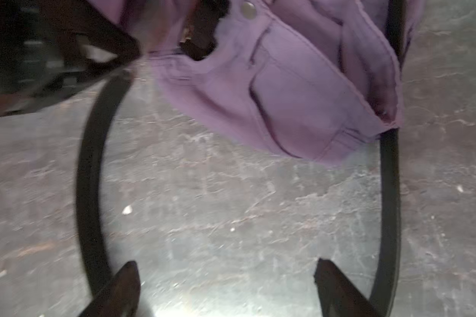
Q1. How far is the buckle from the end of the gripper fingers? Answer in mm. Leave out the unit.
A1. 250

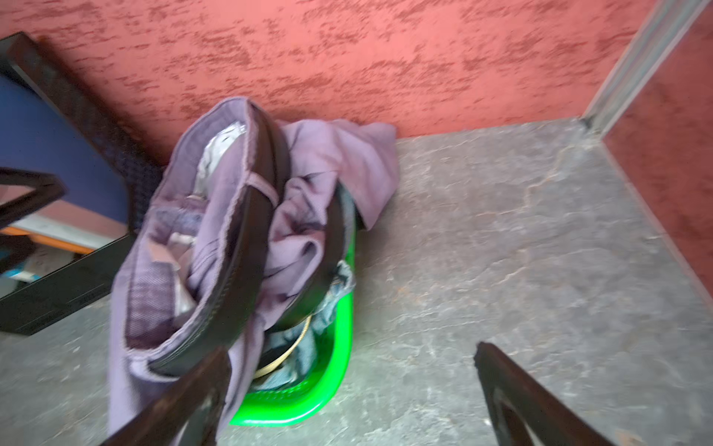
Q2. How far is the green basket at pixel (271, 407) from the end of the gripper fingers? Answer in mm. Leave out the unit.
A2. 187

